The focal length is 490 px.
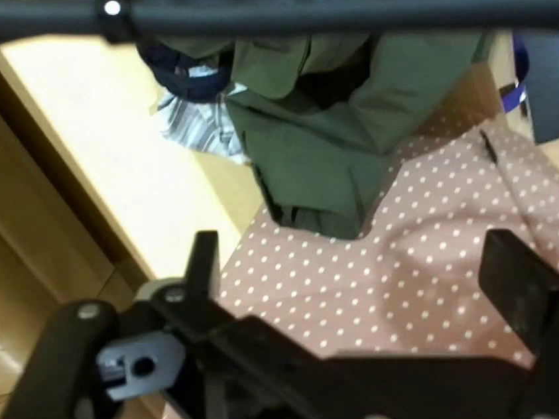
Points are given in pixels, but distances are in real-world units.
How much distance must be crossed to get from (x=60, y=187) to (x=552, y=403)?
111.0 cm

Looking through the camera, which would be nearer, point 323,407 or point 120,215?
point 323,407

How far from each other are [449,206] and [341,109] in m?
0.12

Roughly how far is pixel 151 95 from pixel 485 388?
0.54 metres

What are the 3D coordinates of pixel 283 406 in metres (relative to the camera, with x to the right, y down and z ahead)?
(0.001, 0.032, 0.079)

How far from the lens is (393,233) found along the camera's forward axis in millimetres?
414

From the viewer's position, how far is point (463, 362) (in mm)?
97

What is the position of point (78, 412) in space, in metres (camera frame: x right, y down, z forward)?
(-0.033, 0.034, 0.080)

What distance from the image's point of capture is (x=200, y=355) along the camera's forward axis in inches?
3.81

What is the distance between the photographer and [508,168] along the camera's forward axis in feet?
1.32

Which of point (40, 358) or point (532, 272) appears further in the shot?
point (532, 272)

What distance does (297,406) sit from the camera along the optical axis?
7.5 centimetres

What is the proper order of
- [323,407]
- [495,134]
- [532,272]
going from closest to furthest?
1. [323,407]
2. [532,272]
3. [495,134]

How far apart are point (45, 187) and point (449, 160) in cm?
84.8

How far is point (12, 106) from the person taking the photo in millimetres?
1002

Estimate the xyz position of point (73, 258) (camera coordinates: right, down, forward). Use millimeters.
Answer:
(-429, 101, 1000)

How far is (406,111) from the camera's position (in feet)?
1.25

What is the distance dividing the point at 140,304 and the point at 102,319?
0.01 meters

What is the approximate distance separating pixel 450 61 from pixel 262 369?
0.33 meters

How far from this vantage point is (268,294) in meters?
0.41

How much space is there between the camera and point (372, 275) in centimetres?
39.1

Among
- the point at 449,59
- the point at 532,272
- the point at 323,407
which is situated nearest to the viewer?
the point at 323,407

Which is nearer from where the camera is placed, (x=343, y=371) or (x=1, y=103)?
(x=343, y=371)
